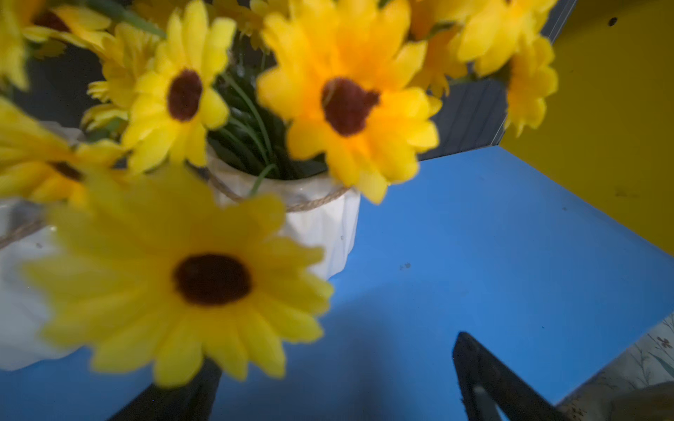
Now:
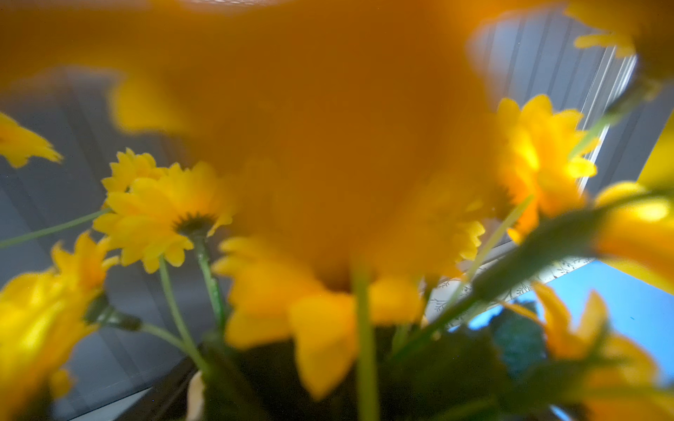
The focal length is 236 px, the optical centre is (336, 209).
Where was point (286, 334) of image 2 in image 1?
moved
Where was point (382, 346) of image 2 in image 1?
moved
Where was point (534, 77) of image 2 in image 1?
out of view
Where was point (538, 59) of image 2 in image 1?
out of view
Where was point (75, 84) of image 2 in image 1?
out of view
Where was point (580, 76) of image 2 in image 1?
out of view
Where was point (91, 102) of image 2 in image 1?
out of view
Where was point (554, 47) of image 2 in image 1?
out of view
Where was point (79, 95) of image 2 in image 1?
out of view
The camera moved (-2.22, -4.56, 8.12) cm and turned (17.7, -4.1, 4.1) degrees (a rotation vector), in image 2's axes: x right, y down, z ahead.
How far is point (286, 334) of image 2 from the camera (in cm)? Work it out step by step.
Match in image 1: it moved, so can't triangulate
Estimated depth ~ 5.5 cm
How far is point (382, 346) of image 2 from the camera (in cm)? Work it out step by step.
Match in image 1: it moved, so can't triangulate
Estimated depth ~ 5.4 cm
